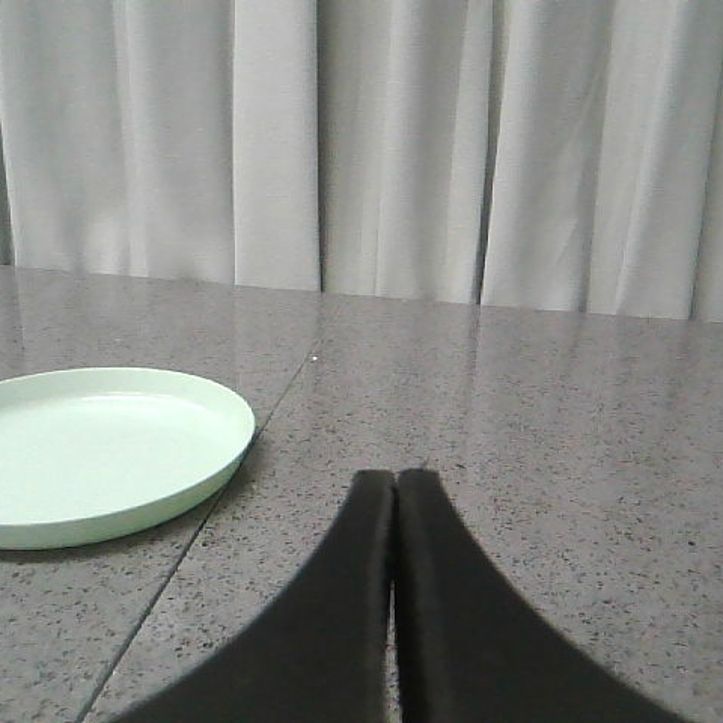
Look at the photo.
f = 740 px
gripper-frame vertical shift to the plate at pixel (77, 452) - 14cm down
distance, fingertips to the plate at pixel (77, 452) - 36cm
